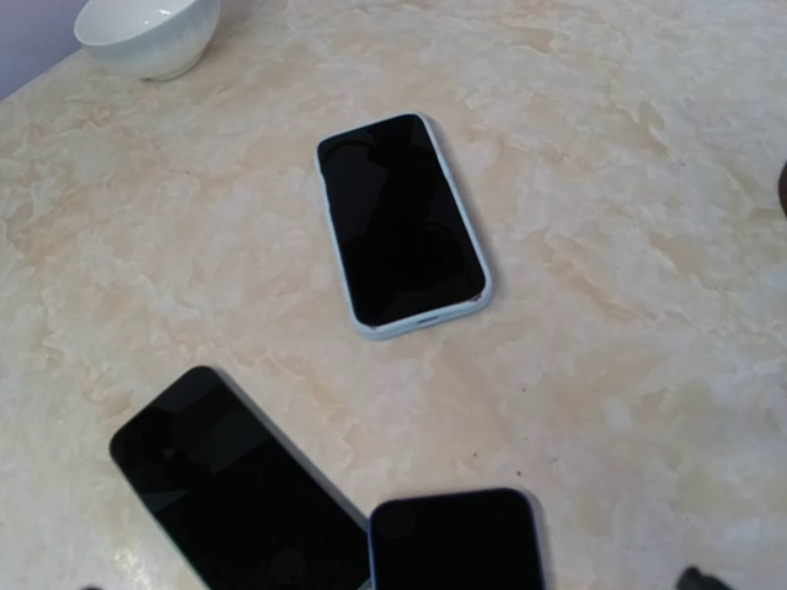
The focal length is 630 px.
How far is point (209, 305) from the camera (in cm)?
35.3
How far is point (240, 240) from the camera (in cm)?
37.5
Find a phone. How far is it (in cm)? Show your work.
Position in the image: (413, 267)
Opposite edges: (333, 244), (461, 205)
Span in pixels = sqrt((461 - 333)^2 + (244 - 205)^2) = 134 px
True span: about 7.4 cm
Depth = focal length * true span / span in pixels = 630 * 7.4 / 134 = 34.8 cm
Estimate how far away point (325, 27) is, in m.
0.484
